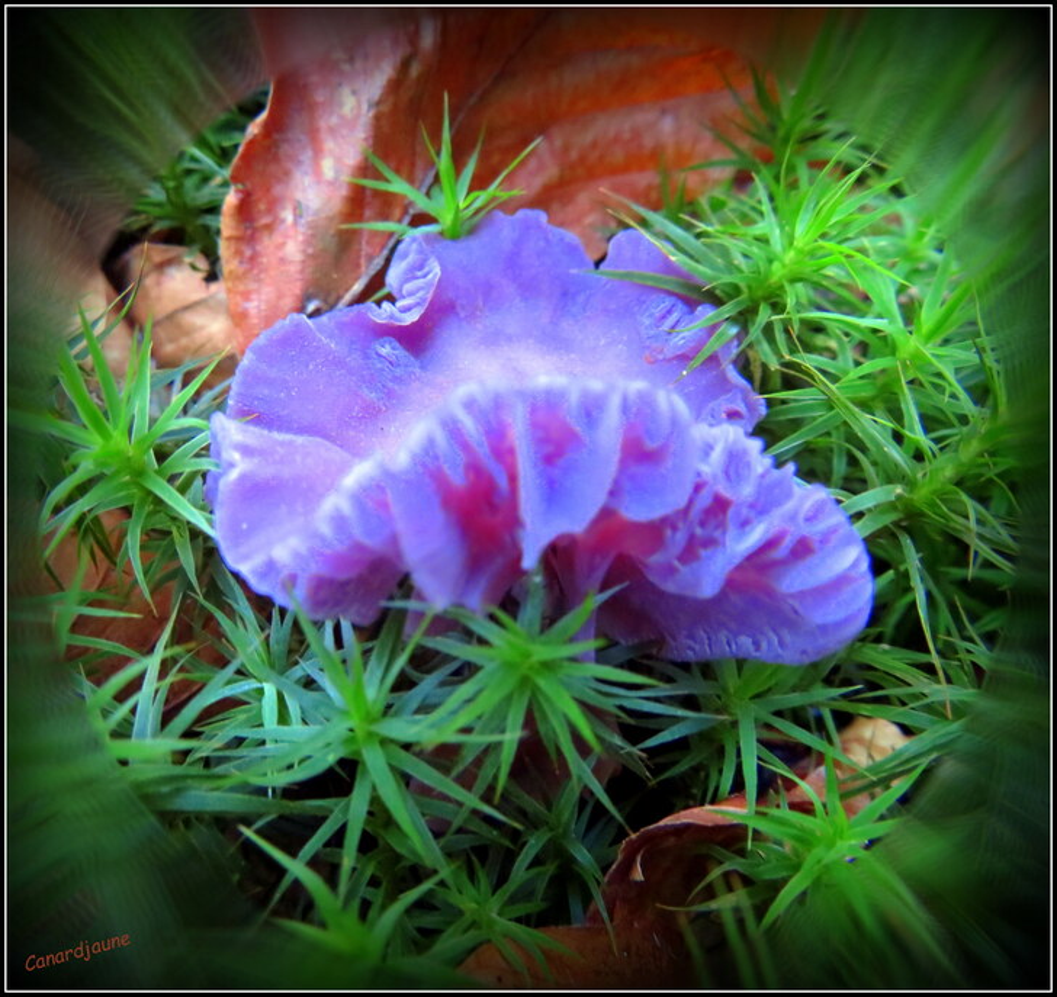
approx. length of the wavy mushroom cap	4.1 centimeters
the wavy mushroom cap depth value	7.2 centimeters
